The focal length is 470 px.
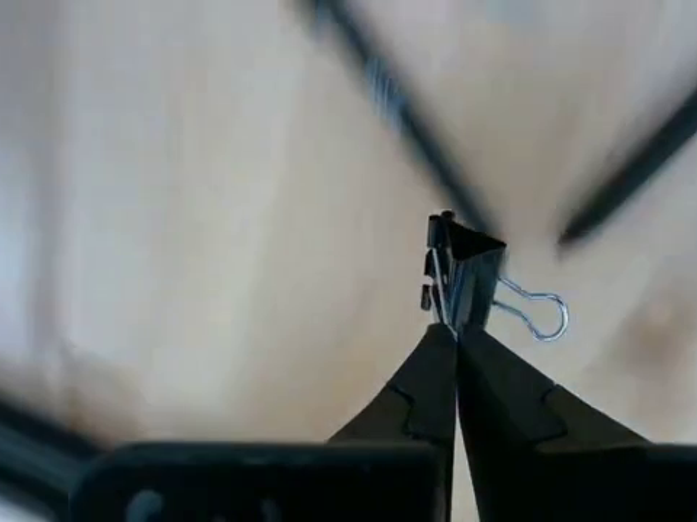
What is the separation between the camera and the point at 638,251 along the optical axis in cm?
15.6

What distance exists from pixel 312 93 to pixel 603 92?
99mm

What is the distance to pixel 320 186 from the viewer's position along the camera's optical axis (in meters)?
0.184

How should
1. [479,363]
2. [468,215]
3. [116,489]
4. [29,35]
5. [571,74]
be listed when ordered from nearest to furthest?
1. [116,489]
2. [479,363]
3. [571,74]
4. [468,215]
5. [29,35]

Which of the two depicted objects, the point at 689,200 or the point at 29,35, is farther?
the point at 29,35

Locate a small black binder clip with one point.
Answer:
(462, 271)

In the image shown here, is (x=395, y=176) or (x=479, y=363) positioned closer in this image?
(x=479, y=363)

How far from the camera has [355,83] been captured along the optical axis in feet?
0.546

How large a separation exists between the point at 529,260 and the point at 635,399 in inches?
2.87

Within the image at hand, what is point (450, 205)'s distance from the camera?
17.1 cm

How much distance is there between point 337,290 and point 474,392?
0.124 m

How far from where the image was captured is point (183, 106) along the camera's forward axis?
7.46 inches

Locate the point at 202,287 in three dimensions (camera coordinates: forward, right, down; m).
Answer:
(0.219, -0.065, 0.012)

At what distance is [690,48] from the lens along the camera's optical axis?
13.2 centimetres

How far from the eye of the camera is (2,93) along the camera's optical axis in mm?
212

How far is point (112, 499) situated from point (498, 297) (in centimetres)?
15.9

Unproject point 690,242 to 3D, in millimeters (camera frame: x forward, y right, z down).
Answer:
(149, 118, -6)

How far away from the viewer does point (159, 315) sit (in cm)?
23.2
